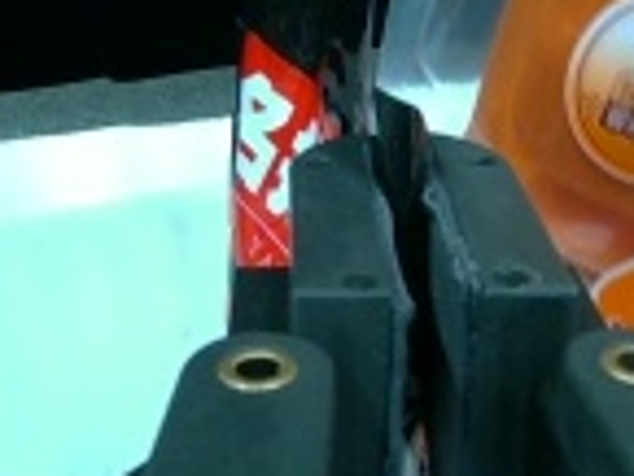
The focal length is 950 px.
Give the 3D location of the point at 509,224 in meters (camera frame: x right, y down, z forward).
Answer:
(0.018, -0.001, 0.088)

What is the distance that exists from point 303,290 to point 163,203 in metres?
0.260

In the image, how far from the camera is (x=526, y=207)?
0.302 feet

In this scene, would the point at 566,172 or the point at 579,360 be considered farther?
the point at 566,172

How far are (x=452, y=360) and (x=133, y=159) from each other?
0.281 m

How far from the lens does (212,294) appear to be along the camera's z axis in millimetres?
301

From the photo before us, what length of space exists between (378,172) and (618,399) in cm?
4.6

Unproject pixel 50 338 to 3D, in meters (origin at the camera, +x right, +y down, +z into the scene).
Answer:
(-0.080, 0.030, 0.290)

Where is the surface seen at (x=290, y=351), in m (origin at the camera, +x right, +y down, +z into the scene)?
(-0.002, 0.008, 0.072)

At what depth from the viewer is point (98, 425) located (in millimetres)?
268

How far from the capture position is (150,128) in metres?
0.361

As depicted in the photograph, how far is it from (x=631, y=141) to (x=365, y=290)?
4.02 inches

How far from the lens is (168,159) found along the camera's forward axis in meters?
0.348

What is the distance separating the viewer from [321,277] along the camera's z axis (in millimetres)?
80

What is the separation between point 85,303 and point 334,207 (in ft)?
0.728

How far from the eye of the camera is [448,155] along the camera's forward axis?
0.107m

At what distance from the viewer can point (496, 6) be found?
171 mm

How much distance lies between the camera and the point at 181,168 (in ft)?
1.130

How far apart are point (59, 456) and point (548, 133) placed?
16.2 cm

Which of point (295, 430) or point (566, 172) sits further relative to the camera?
point (566, 172)
